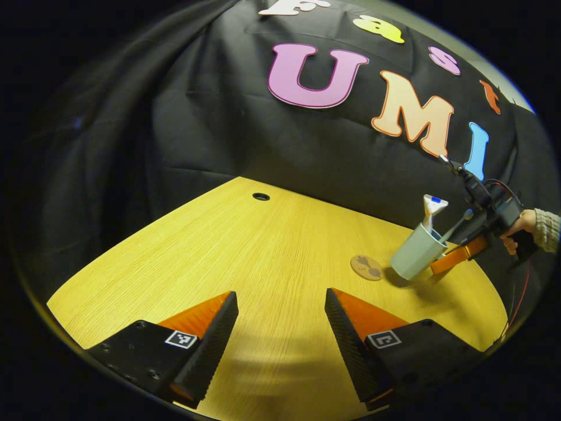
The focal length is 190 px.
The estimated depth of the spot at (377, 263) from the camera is 34.3 centimeters.
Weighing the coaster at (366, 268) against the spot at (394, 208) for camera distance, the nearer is the coaster at (366, 268).
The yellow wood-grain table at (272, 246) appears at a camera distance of 32.8 centimeters.
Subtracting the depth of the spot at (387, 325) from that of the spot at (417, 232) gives 17.9 centimeters.
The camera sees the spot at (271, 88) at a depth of 47.1 centimeters.
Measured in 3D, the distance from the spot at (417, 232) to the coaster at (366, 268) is 12.5 centimeters.
